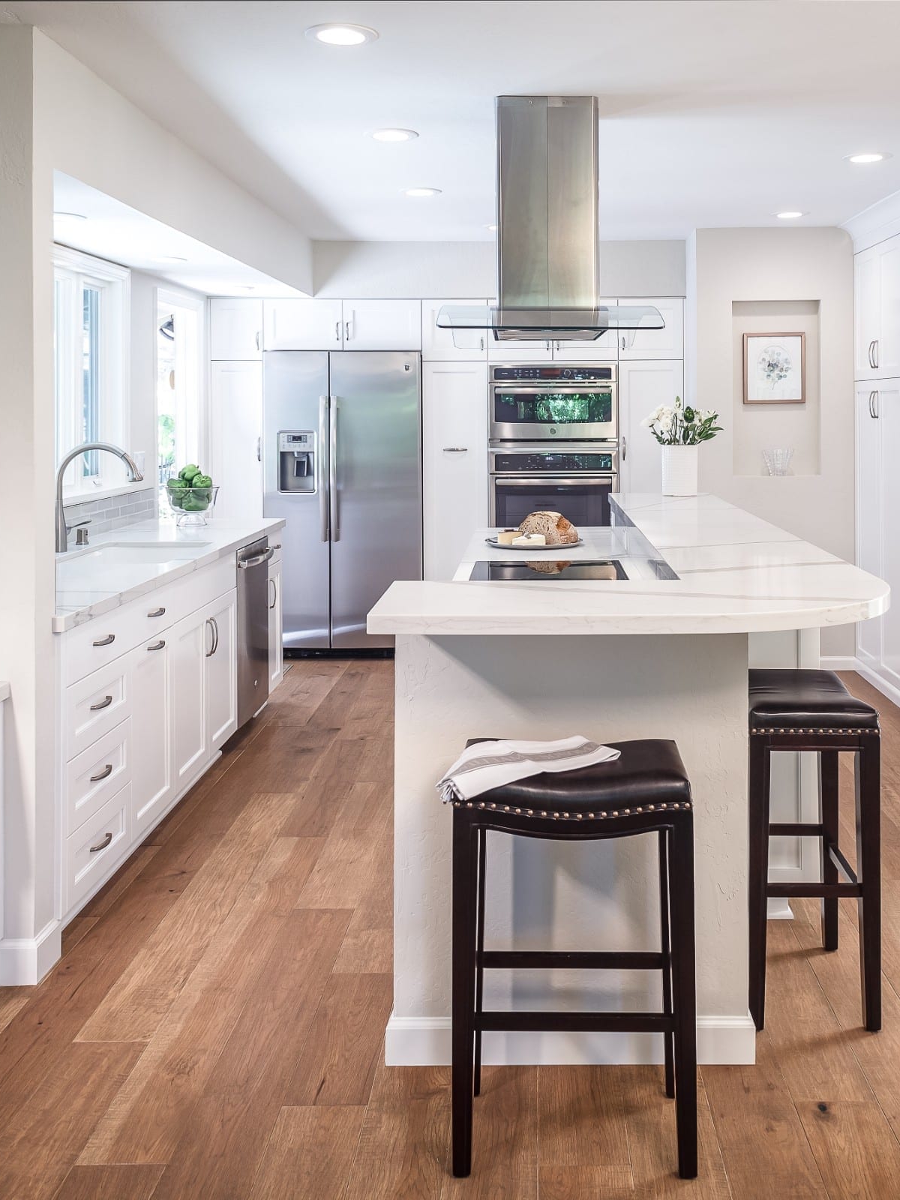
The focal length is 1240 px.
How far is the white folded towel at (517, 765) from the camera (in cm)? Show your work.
Endpoints: (441, 799), (617, 750)
True size: about 32.7 cm
Size in pixels = sqrt((617 - 441)^2 + (799 - 750)^2) = 183 px
Distance from the camera = focal length * true size / size in pixels = 1240 * 32.7 / 183 = 221.6 cm
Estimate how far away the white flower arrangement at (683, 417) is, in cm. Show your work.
Endpoints: (644, 420), (718, 420)
True size: about 34.1 cm
Size in pixels = 718 - 644 = 74 px
Distance from the camera = focal length * true size / size in pixels = 1240 * 34.1 / 74 = 571.4 cm
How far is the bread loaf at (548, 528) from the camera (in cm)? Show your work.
Endpoints: (525, 517), (579, 541)
True size: about 21.4 cm
Size in pixels = sqrt((579 - 525)^2 + (541 - 517)^2) = 59 px
Distance from the camera = focal length * true size / size in pixels = 1240 * 21.4 / 59 = 449.8 cm
